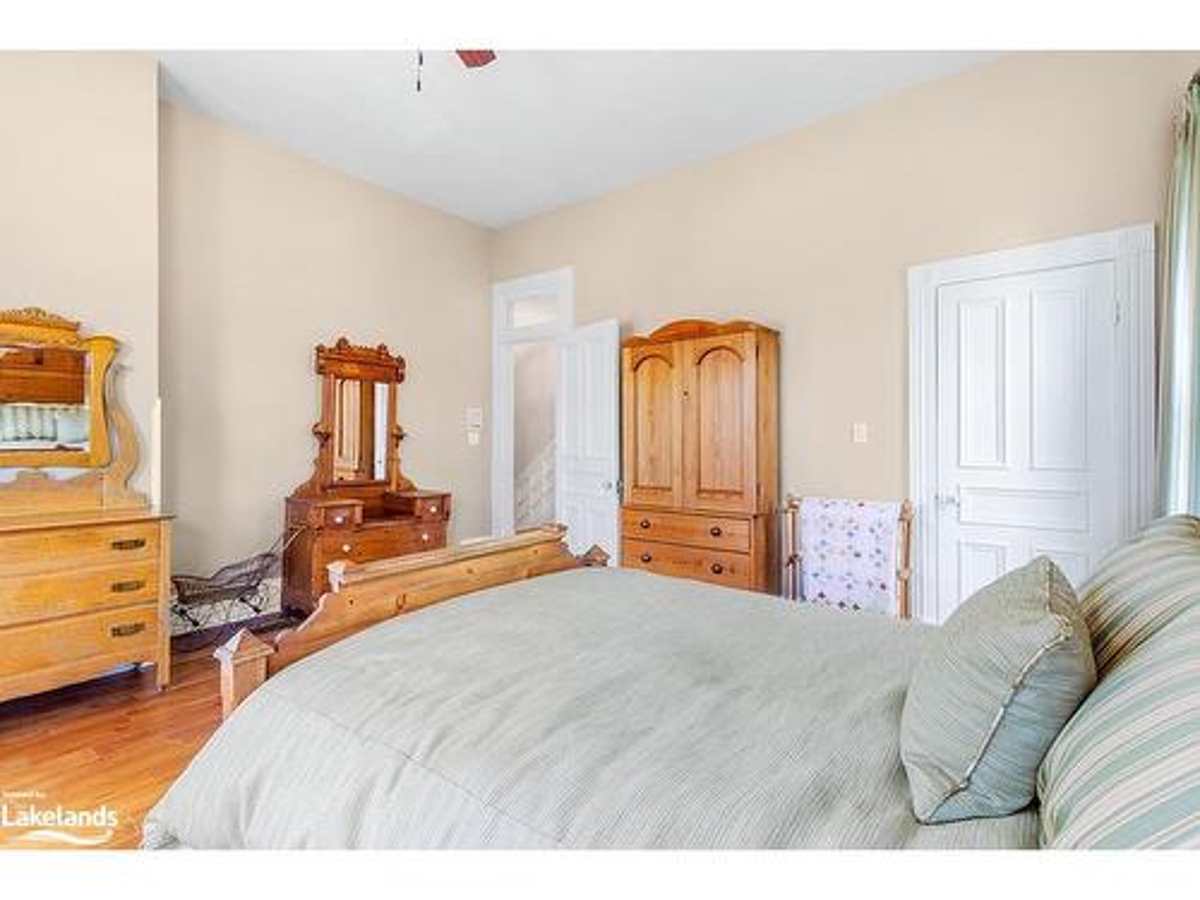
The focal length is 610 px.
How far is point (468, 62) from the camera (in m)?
2.650
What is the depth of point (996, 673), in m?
0.817
